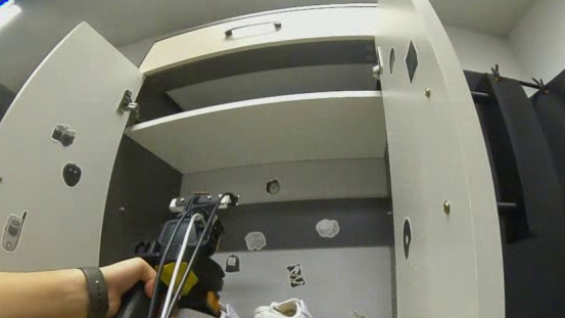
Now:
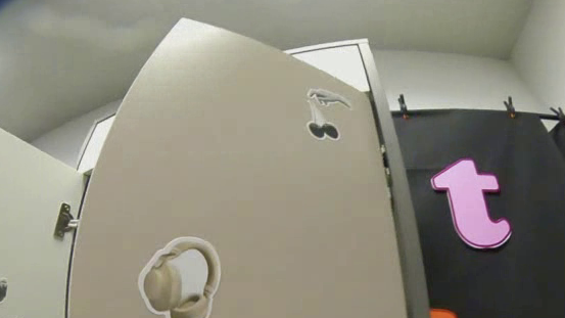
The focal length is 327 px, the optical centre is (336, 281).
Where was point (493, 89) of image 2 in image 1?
[488, 59]
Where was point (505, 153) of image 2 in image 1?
[487, 108]
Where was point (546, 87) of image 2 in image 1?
[533, 62]
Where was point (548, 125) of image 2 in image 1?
[528, 91]
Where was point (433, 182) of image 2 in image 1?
hidden
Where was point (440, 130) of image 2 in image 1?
hidden
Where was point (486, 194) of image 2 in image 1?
hidden
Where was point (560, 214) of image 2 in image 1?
[529, 159]
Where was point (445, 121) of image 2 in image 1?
hidden
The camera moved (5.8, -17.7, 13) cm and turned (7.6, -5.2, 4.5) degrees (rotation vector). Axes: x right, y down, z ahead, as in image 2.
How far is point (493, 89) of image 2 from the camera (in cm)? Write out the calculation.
Match in image 1: (488, 59)
Lens distortion: too large to triangulate
Estimated depth ≈ 146.4 cm
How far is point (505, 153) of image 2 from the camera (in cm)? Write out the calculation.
Match in image 1: (487, 108)
Lens distortion: too large to triangulate
Estimated depth ≈ 82.9 cm
